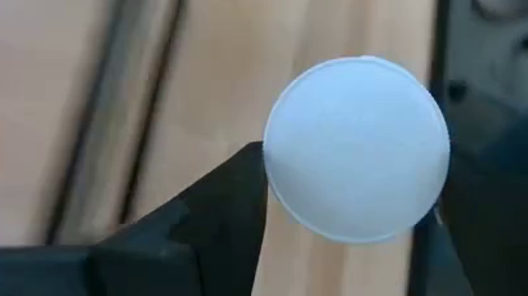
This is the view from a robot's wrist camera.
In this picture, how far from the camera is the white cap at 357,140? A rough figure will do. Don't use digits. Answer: ten centimetres
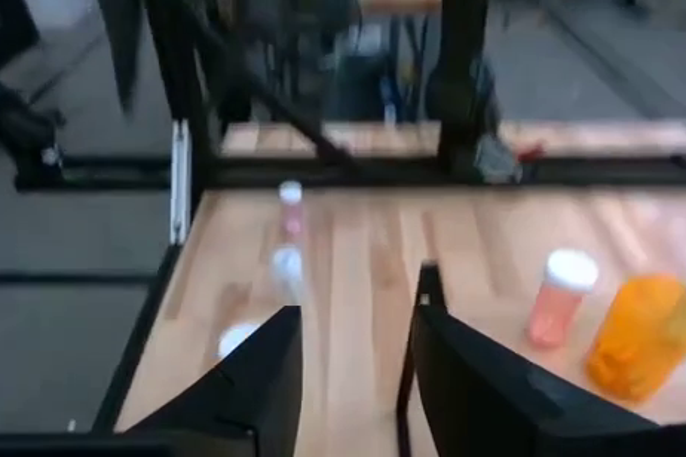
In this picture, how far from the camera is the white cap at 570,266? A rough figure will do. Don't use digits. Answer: twenty-seven centimetres
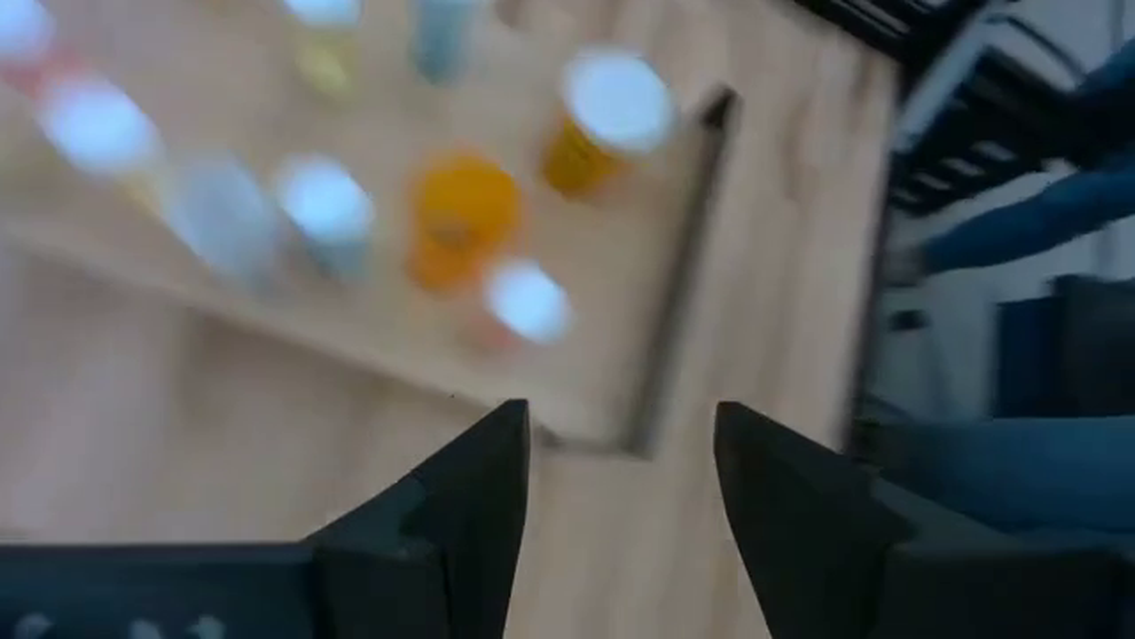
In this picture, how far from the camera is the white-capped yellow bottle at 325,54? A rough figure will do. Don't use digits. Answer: twenty-seven centimetres
